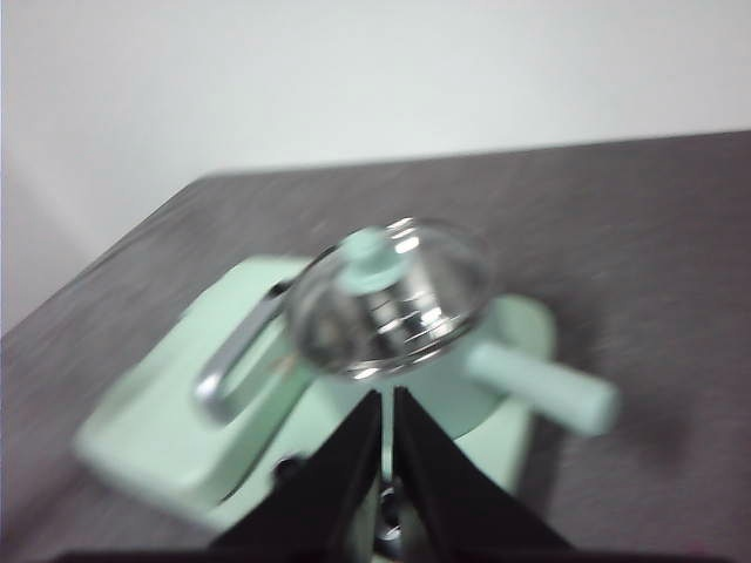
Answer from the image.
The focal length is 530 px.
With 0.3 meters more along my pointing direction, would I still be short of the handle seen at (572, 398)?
nope
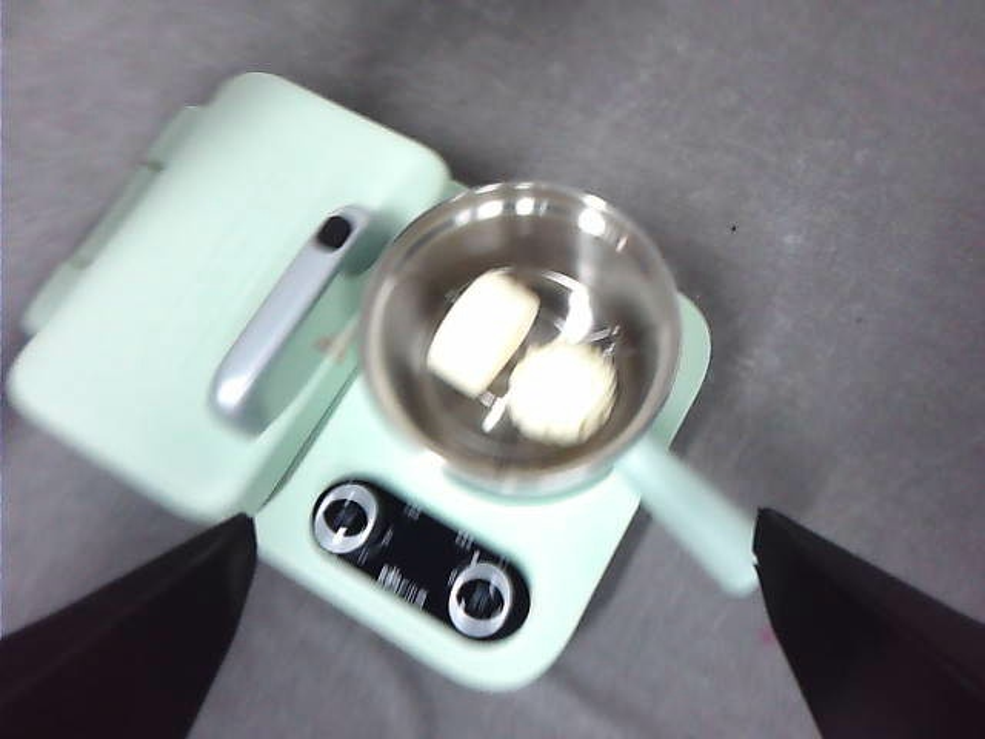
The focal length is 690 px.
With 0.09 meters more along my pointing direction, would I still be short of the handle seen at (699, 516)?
yep
